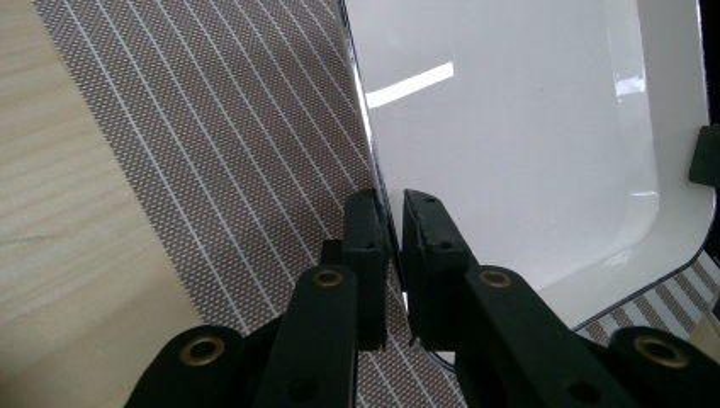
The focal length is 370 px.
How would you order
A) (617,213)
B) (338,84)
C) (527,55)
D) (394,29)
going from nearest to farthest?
(394,29) → (527,55) → (617,213) → (338,84)

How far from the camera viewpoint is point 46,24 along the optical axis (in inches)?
6.48

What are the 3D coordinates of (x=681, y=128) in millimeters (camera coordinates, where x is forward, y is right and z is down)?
(151, 133, -31)

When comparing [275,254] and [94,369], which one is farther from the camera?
[275,254]

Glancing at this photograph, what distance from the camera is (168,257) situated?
0.148 metres

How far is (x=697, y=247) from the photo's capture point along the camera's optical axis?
0.507 feet

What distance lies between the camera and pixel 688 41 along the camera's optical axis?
0.463 feet

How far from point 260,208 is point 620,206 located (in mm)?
161

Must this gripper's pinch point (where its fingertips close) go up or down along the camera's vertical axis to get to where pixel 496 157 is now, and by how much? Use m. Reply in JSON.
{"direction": "up", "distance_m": 0.025}

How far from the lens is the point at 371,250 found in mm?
78

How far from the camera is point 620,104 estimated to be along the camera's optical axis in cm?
16.0

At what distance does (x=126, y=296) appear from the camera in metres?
0.138

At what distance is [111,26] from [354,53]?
0.146m

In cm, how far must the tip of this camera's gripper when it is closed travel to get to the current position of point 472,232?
3.9

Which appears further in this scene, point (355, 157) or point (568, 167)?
point (355, 157)

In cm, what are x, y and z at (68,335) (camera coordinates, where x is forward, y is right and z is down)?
(12.9, -10.3, 4.6)

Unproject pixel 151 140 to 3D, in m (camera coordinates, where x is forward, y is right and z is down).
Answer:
(0.162, -0.092, -0.028)

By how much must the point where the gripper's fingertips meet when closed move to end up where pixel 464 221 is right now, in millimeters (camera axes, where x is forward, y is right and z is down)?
(20, 28, -1)

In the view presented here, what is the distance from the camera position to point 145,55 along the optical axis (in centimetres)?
17.5

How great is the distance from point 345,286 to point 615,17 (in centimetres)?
16.6

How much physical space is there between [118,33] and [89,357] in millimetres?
144

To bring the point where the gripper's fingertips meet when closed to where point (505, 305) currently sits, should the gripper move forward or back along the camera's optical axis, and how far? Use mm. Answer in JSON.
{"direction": "back", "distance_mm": 51}

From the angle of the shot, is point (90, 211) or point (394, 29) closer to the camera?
point (394, 29)

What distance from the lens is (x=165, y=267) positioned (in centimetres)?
14.6

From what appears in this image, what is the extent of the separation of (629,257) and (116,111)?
23.3 cm

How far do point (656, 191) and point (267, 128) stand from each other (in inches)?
7.21

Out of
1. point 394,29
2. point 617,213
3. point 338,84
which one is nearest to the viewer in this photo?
point 394,29
